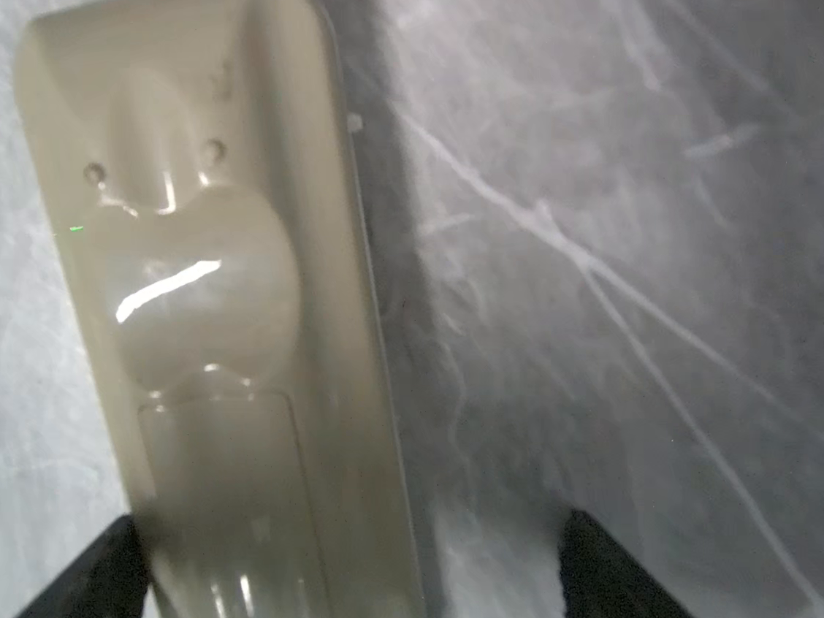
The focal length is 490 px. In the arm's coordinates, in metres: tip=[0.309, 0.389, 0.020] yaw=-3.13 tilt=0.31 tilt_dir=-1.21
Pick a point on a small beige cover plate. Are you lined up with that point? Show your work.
Small beige cover plate: pixel (178, 91)
Spot straight below the gripper: (345, 537)
Offset right in the image ≈ -0.020 m
Offset up in the image ≈ 0.074 m
Image right, in the arm's axes = (cos(yaw), sin(yaw)) = (cos(-3.13), sin(-3.13)) = (-1.000, -0.012)
Image up, in the arm's axes = (-sin(yaw), cos(yaw)) = (0.012, -1.000)
Move = offset right × image right + offset up × image up = -0.020 × (-1.000, -0.012) + 0.074 × (0.012, -1.000) = (0.021, -0.074) m
New position = tip + move = (0.309, 0.389) + (0.021, -0.074) = (0.330, 0.315) m
Length of the move = √(0.021² + (-0.074)²) = 0.077 m
Lined up (within 0.02 m)? 0.077 ≥ 0.02, so no
